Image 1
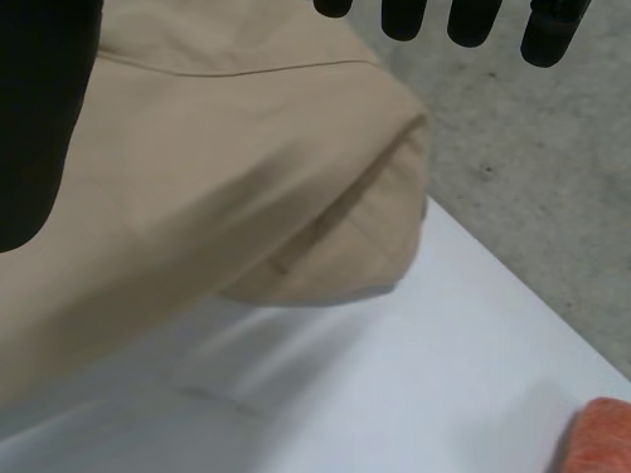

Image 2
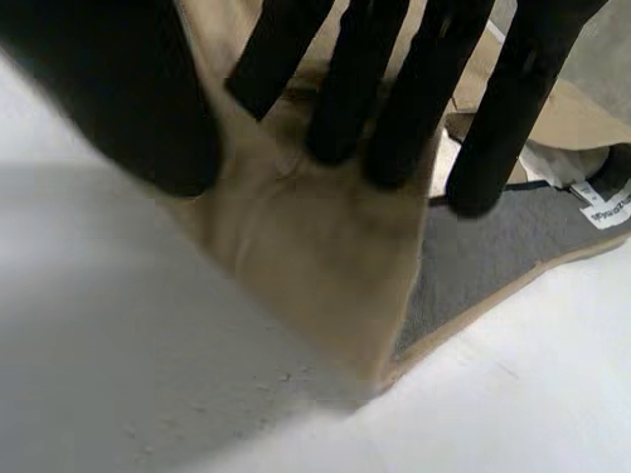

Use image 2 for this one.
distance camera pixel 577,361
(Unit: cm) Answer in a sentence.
The depth at pixel 577,361 is 20.7cm.
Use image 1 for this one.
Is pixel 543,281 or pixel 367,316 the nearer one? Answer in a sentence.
Looking at pixel 543,281 and pixel 367,316, what sits nearer the lens is pixel 367,316.
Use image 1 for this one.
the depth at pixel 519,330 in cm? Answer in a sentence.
The camera's distance to pixel 519,330 comes out to 49.6cm.
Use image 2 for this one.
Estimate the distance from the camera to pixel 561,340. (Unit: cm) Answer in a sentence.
From where the picture was taken, pixel 561,340 is about 21.0cm away.
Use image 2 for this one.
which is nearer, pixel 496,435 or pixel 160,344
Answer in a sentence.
Between pixel 496,435 and pixel 160,344, the one closer to the camera is pixel 160,344.
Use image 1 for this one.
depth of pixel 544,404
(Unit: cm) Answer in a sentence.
The camera is separated from pixel 544,404 by 40.4cm.
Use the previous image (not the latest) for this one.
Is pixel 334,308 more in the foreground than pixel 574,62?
Yes
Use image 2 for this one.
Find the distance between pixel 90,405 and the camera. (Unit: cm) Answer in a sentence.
Pixel 90,405 is at a depth of 11.5cm.
